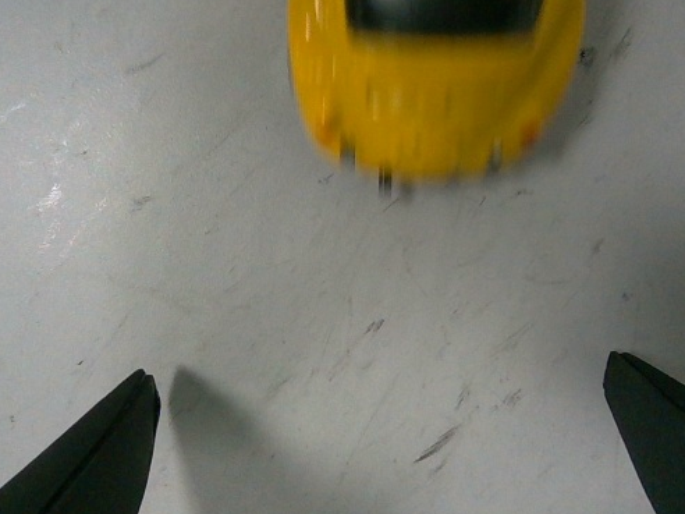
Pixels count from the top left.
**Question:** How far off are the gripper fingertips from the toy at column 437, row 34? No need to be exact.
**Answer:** 6 cm

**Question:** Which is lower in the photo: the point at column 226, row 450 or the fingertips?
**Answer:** the point at column 226, row 450

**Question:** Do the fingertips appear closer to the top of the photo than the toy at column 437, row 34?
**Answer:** no

